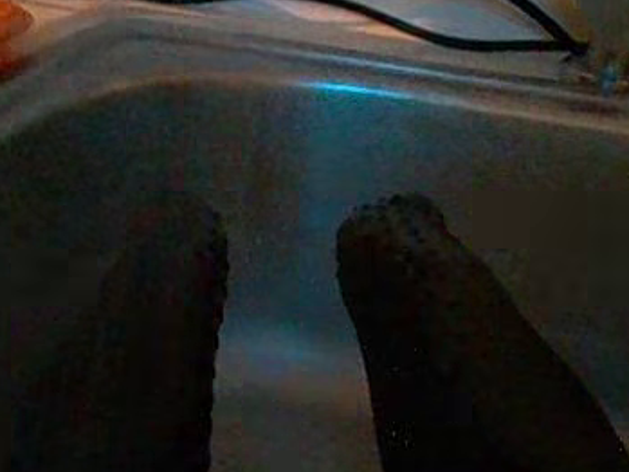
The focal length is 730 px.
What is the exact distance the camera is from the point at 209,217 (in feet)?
0.303

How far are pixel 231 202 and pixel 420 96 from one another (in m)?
0.105

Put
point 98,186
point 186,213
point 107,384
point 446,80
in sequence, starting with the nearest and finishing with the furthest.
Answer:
point 107,384 < point 186,213 < point 98,186 < point 446,80

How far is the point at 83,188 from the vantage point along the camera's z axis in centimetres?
29.7

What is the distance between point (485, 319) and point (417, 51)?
336 millimetres

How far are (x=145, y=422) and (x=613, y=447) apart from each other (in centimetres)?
4.1

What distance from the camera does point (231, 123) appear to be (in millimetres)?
344

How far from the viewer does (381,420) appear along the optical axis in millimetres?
82

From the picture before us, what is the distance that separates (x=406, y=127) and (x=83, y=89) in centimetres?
15.1

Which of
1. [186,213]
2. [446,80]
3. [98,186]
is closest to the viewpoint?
[186,213]

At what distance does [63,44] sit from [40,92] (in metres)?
0.057

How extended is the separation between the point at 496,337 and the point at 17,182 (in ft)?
0.748

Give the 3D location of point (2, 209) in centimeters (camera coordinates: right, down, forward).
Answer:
(-11.4, -0.9, 25.3)

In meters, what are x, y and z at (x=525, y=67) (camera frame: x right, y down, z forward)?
(0.109, -0.088, 0.380)

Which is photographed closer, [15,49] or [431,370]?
[431,370]

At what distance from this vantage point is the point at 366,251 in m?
0.095

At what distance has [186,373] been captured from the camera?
0.068 m

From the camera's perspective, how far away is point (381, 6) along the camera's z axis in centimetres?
41.0

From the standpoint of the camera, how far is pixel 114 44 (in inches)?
13.57

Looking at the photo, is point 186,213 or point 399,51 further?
point 399,51

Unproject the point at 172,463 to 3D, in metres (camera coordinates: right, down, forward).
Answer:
(-0.012, 0.019, 0.062)

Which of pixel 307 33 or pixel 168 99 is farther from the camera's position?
pixel 307 33

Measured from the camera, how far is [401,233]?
0.305 feet
